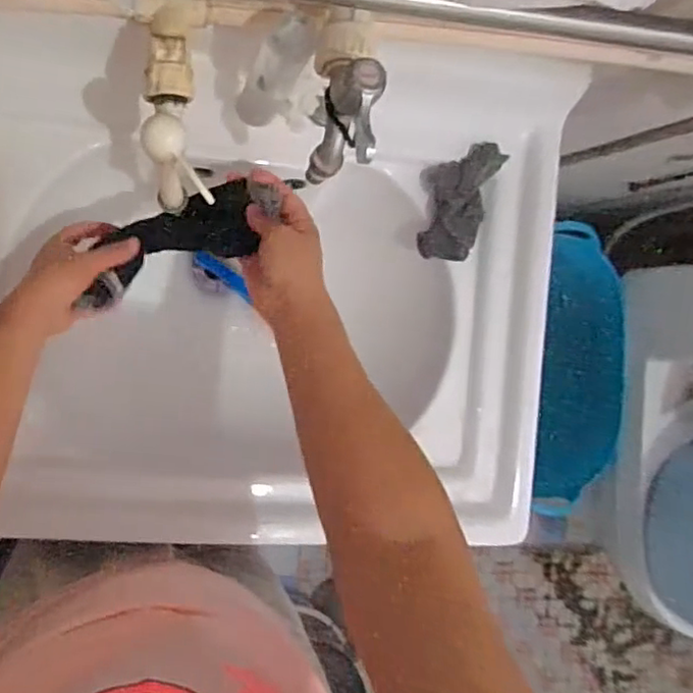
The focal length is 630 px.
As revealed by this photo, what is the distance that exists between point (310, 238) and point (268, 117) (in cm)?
14.7

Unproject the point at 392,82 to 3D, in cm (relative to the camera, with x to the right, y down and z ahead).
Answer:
(4.4, -29.6, 70.5)

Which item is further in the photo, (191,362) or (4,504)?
(191,362)

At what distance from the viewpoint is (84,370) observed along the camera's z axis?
0.599 meters

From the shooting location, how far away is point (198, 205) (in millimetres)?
553

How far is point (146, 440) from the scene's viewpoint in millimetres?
635

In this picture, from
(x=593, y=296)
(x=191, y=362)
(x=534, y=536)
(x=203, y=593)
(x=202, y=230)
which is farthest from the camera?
(x=534, y=536)

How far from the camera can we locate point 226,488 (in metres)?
0.658

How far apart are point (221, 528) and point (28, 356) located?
274 millimetres

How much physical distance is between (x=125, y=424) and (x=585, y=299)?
101.8cm

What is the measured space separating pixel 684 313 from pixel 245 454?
2.992 ft

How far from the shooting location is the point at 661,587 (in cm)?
129.1

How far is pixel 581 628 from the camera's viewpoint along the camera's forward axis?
182.5cm

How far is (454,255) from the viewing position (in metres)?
0.661

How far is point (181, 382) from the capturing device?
67.4 cm

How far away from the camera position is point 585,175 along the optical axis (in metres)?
1.291

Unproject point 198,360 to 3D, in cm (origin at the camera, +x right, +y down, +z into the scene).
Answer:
(-17.1, 1.4, 68.8)

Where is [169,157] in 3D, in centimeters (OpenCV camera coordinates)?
(-12.2, -13.0, 40.5)

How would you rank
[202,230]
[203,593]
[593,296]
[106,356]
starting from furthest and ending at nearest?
1. [593,296]
2. [106,356]
3. [202,230]
4. [203,593]

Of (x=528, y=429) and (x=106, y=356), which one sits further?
(x=528, y=429)

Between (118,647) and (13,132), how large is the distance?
1.357 ft

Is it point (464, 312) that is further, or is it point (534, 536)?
point (534, 536)

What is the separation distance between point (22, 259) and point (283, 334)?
25.8cm
